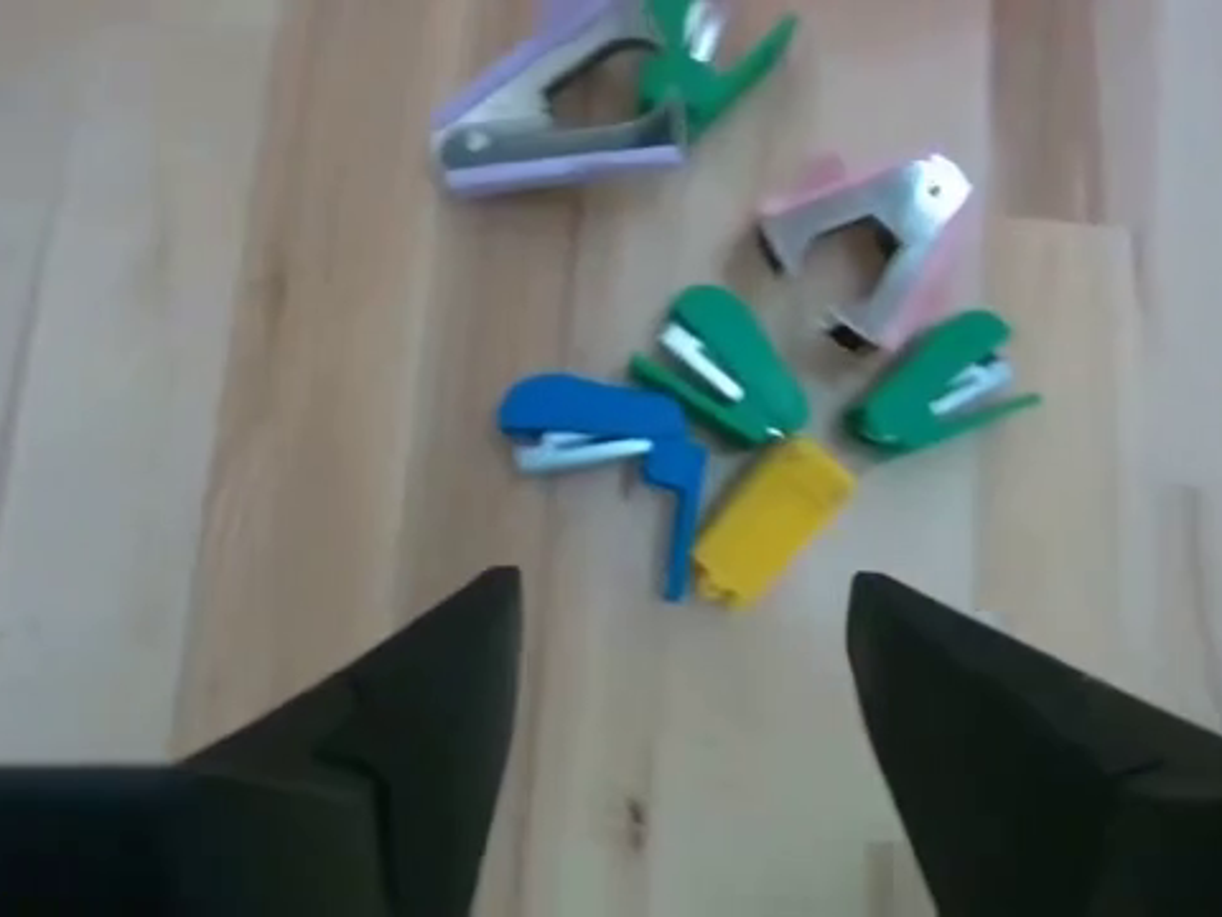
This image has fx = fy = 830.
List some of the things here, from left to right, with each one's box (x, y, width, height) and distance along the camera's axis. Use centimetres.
1. purple staple remover: [433, 0, 252, 196]; 18.4 cm
2. blue mini stapler: [496, 374, 209, 227]; 17.4 cm
3. green mini stapler: [629, 285, 181, 163]; 17.9 cm
4. green mini stapler: [639, 0, 160, 140]; 18.5 cm
5. yellow mini stapler: [692, 438, 163, 171]; 16.9 cm
6. pink staple remover: [759, 155, 214, 197]; 18.6 cm
7. green mini stapler: [848, 311, 191, 145]; 17.9 cm

